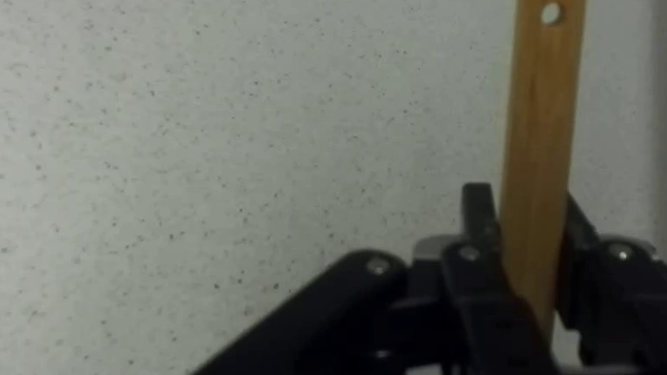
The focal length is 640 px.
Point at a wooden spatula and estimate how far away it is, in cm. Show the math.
Position in the image: (547, 90)
Edges: (505, 133), (572, 138)
Size in the image = sqrt((572 - 505)^2 + (138 - 133)^2) = 67 px
Actual size ≈ 1.4 cm
Depth = focal length * actual size / size in the image = 640 * 1.4 / 67 = 13.4 cm
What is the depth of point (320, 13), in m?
0.366
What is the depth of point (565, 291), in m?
0.139
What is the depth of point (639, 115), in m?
0.505
